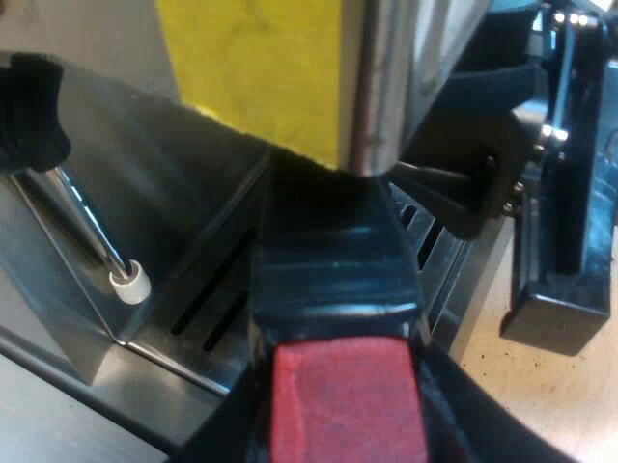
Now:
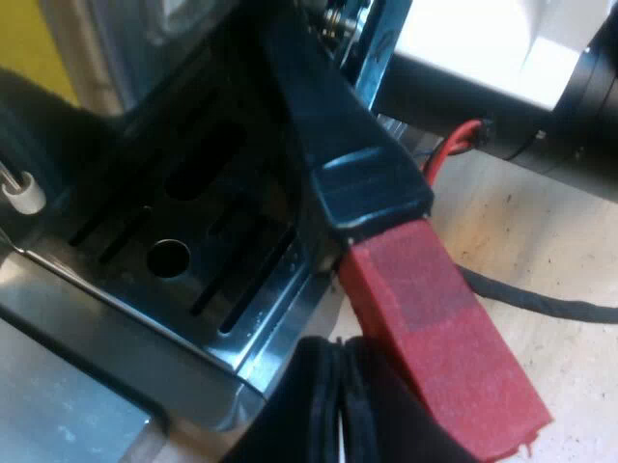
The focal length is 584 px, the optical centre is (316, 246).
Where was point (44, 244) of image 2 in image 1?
[146, 335]
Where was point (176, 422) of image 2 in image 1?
out of view
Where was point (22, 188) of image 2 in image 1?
[130, 277]
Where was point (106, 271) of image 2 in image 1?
[212, 359]
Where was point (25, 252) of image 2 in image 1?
[127, 344]
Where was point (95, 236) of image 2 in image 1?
[196, 322]
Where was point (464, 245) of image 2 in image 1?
hidden
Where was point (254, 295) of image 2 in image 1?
hidden
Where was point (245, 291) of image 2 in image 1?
hidden
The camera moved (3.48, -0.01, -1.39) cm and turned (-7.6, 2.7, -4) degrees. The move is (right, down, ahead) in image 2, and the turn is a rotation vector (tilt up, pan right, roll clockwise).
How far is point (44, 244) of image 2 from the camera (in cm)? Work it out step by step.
In image 1: (146, 335)
Lens distortion: small
Corrected for the turn = (146, 335) rotated by (7.6, -2.7, 4) degrees = (114, 245)
Disparity in x = 114 - 44 = 70 px
Pixels from centre = 114 - 316 = -202 px
Depth = (focal length * move right - pixels from centre * move ahead) / disparity = (584 * 3.48 - (-202) * (-1.39)) / 70 = (2032.32 - 280.78) / 70 = 1751.54 / 70 = 25.0 cm
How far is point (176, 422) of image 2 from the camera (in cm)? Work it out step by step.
In image 1: out of view, so can't triangulate
Depth ~ 24.4 cm
